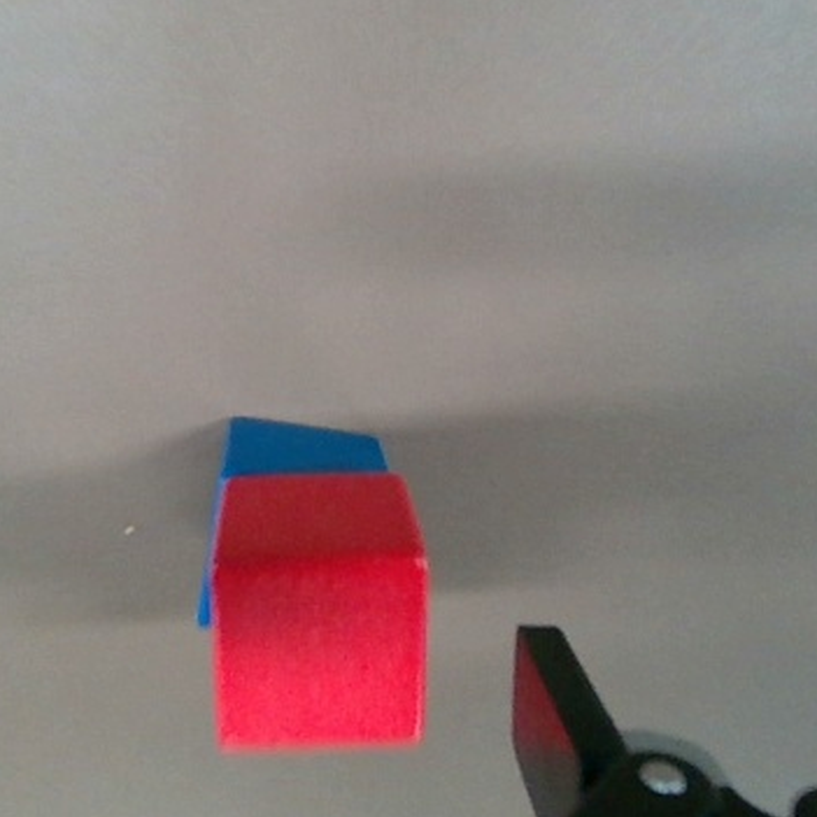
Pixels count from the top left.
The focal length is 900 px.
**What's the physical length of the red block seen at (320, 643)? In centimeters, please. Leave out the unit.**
6.7

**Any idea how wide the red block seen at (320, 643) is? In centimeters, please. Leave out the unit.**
4.8

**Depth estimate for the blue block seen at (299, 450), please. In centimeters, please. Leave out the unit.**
27.7

